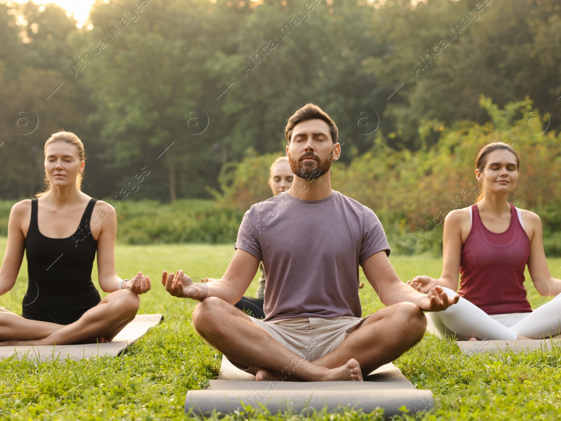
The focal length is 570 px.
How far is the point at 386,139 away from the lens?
29681 millimetres

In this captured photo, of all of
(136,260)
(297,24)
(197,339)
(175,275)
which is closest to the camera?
(175,275)

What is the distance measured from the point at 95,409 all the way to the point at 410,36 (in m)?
30.0

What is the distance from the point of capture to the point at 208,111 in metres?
34.4

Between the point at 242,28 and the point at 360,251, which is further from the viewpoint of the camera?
the point at 242,28

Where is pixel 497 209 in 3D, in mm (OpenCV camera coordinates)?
(1891, -10, 4979)

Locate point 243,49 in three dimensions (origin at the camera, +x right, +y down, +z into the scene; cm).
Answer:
(-207, -898, 3187)

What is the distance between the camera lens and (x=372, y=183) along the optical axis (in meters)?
18.3

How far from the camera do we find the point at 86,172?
121 ft

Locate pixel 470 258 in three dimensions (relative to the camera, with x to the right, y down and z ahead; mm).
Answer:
(1577, 397, 4751)

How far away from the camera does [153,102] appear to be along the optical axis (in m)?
33.3

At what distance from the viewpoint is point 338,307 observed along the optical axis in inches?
142

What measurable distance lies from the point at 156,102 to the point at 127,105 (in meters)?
1.67

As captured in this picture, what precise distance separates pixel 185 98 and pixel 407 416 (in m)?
32.7

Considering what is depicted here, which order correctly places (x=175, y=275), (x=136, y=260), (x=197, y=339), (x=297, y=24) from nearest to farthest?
(x=175, y=275)
(x=197, y=339)
(x=136, y=260)
(x=297, y=24)

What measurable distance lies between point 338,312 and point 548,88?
23168 mm

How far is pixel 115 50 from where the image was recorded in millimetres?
33291

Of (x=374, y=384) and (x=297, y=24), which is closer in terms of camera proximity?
(x=374, y=384)

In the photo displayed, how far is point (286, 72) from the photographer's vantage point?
3129 cm

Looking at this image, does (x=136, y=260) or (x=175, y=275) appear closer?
(x=175, y=275)

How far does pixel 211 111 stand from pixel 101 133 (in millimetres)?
7032

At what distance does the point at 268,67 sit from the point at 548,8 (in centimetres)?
1399

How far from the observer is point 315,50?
30763 millimetres
